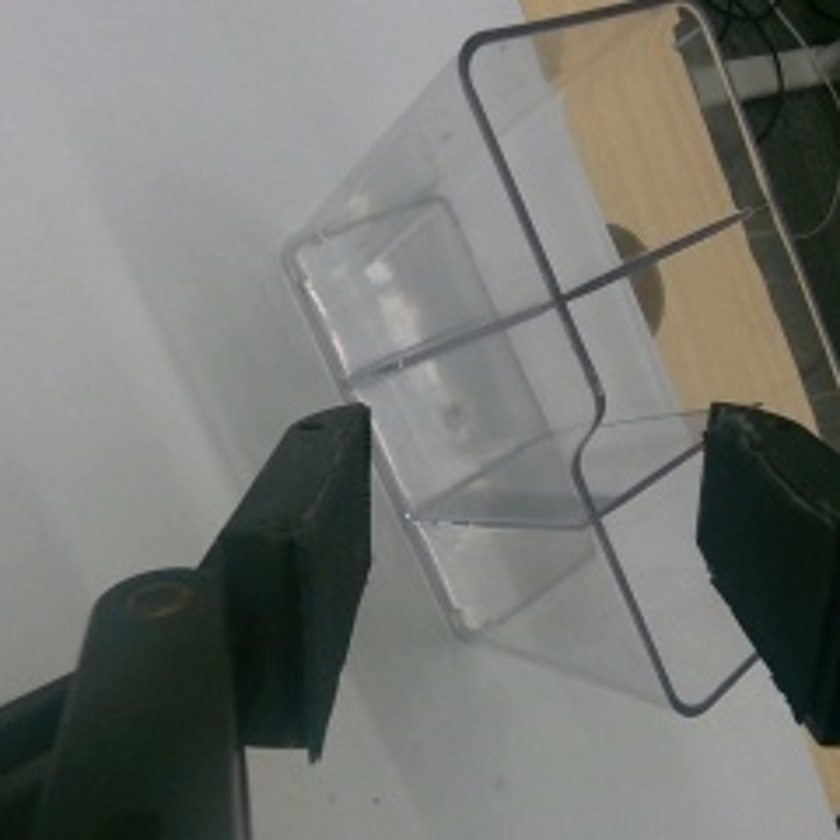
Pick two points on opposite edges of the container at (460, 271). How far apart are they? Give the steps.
Actual size: about 12.8 cm
Edge pixels: (462, 48), (705, 704)
Size in pixels = sqrt((705 - 462)^2 + (704 - 48)^2) = 700 px
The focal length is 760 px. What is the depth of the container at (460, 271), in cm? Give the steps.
Depth = focal length * actual size / size in pixels = 760 * 12.8 / 700 = 13.9 cm
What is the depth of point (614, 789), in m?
0.242
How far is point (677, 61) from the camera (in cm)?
15.8
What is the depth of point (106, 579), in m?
0.176
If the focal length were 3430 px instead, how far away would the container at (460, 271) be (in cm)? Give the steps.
Depth = focal length * actual size / size in pixels = 3430 * 12.8 / 700 = 62.7 cm
